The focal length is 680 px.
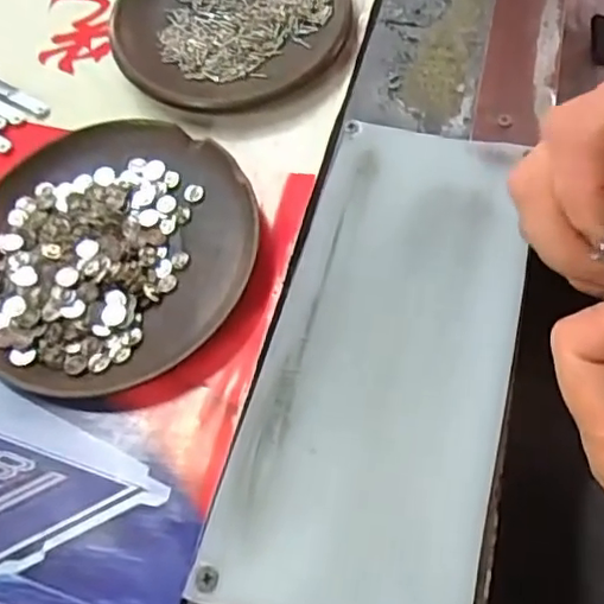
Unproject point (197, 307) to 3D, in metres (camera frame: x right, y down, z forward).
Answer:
(-0.039, 0.000, 0.285)

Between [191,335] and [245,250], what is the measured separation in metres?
0.039

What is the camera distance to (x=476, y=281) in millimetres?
269

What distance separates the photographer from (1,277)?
29.6 cm

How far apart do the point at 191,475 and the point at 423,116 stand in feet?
0.598

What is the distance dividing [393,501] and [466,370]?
0.053m

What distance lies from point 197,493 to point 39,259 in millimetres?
110

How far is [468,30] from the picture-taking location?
32.8cm

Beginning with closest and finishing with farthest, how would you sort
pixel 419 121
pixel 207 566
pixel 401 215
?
pixel 207 566 < pixel 401 215 < pixel 419 121

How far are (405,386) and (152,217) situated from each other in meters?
0.128

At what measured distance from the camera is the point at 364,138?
304mm

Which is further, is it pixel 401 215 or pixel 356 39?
pixel 356 39

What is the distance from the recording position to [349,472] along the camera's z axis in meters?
0.254

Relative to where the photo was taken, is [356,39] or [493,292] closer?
[493,292]

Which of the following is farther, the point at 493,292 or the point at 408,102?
the point at 408,102

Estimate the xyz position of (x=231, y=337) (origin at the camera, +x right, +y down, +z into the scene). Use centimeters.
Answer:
(-2.5, 1.2, 28.5)

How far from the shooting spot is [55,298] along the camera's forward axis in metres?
0.285

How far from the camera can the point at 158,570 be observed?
0.262m

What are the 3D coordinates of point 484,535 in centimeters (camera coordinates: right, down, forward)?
(6.7, 8.1, 25.1)

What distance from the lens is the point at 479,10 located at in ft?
1.091

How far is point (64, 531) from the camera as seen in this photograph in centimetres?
27.2

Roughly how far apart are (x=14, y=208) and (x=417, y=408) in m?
0.187

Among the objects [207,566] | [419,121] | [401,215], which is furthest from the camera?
[419,121]
